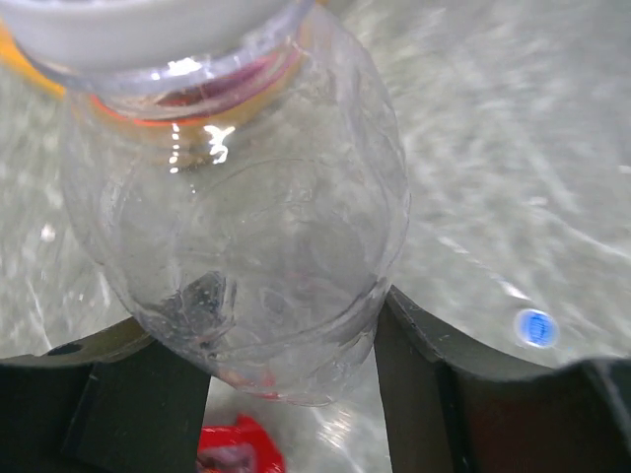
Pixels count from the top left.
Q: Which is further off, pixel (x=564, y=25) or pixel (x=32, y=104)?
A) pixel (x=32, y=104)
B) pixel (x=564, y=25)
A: B
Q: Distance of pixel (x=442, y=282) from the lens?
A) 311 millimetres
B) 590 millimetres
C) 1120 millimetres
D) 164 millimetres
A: A
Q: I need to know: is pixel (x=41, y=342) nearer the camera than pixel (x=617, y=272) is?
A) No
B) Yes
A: B
